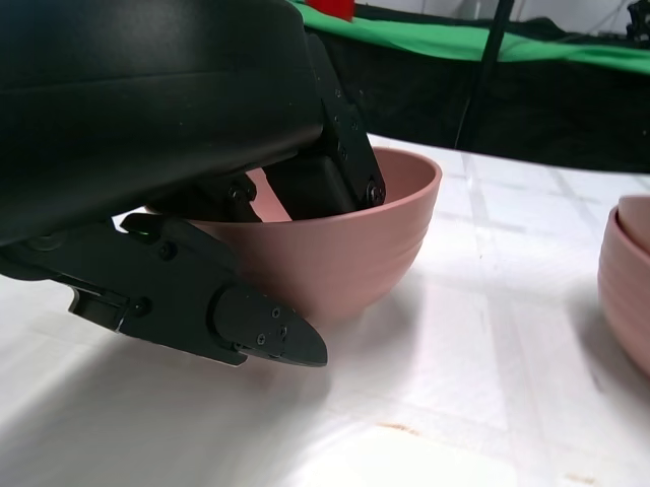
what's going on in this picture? a black gripper is holding the rim of a pink bowl over a white surface, with more pink bowls at the right edge.
Which would the camera see as farther away: the spot at column 494, row 86 or the bowl near column 346, row 264? The spot at column 494, row 86.
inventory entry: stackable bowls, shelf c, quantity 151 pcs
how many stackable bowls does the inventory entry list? 151 pcs
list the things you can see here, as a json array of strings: ["black robot gripper", "pink bowl held by the gripper", "pink bowls at the right edge", "white tabletop", "black and green material in the background", "red object at the top"]
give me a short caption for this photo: black gripper grasping a pink bowl
